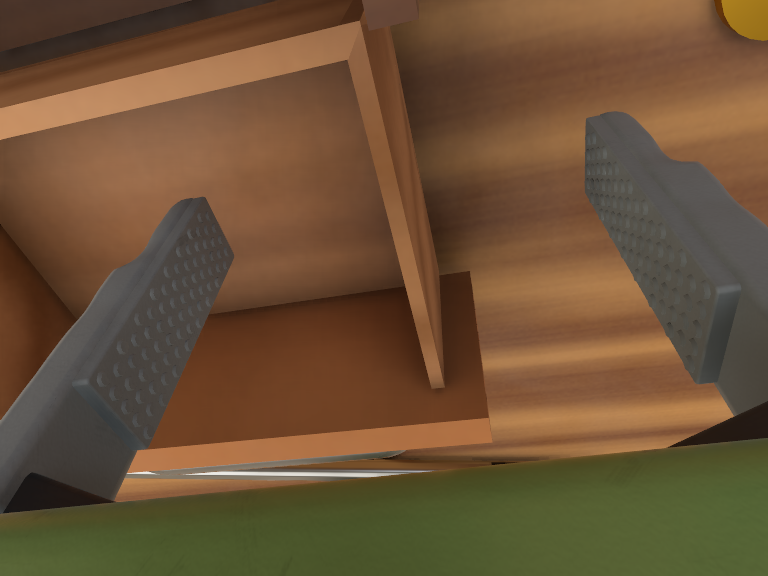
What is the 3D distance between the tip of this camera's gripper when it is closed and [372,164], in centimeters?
2.9

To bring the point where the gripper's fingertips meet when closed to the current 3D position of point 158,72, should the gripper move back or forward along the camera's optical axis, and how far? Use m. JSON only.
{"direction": "back", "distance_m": 0.042}

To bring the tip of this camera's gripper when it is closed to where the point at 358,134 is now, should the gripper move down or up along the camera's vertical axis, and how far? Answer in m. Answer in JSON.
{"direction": "up", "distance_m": 0.023}

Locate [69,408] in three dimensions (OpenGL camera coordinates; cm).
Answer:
(-5.6, -2.2, -9.1)

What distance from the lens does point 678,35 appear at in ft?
0.516

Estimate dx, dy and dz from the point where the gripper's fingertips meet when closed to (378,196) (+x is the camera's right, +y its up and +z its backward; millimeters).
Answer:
(-4, 5, -32)

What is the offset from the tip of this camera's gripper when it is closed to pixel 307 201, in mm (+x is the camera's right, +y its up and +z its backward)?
(-29, 4, -35)

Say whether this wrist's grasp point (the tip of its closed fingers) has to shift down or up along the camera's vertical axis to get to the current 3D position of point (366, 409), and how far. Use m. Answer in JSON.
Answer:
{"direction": "down", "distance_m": 0.064}

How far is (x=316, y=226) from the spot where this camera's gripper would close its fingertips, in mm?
49

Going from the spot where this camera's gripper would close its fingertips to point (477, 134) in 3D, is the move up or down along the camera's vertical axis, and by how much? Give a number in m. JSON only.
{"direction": "up", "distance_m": 0.028}

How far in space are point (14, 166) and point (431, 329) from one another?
0.155m

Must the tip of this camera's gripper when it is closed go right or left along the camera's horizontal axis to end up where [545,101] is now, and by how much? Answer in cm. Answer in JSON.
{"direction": "right", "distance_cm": 5.3}

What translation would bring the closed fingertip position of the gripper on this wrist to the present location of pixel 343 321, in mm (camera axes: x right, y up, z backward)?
(-18, -39, -49)

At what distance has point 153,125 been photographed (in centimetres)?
16.4

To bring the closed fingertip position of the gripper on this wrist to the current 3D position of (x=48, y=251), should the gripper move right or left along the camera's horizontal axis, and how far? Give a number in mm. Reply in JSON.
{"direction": "left", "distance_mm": 133}

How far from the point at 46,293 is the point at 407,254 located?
166 mm

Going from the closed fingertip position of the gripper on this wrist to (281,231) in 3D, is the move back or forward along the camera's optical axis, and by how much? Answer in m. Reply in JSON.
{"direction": "forward", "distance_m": 0.043}

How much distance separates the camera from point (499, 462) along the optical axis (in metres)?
0.301

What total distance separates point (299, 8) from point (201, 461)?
0.139 meters

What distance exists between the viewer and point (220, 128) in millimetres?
163
